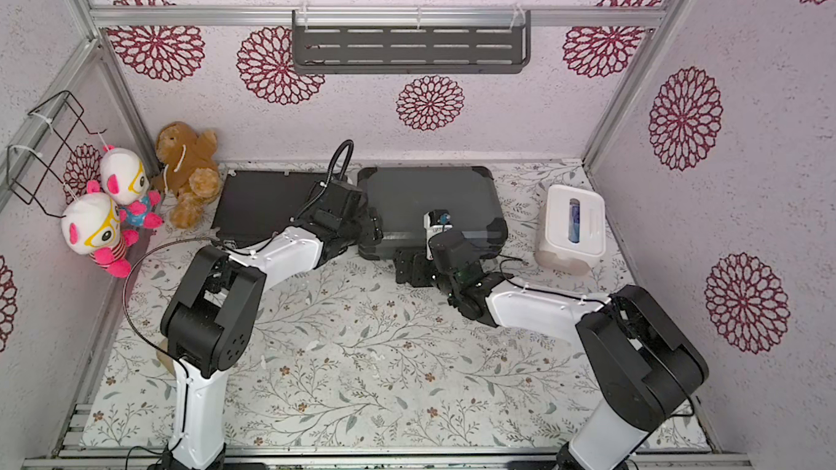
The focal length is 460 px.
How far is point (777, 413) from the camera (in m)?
0.733
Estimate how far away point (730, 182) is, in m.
0.831
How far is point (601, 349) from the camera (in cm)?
48.7
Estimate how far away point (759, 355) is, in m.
0.766
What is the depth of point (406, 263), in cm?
86.6
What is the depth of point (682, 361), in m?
0.486
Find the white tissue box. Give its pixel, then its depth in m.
(573, 236), 1.010 m
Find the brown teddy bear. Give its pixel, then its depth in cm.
(187, 170), 112.0 cm
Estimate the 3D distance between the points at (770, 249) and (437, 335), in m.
0.573
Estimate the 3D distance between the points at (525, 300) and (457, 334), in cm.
34.6
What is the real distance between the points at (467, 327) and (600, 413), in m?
0.382
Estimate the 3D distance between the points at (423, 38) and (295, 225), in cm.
49.8
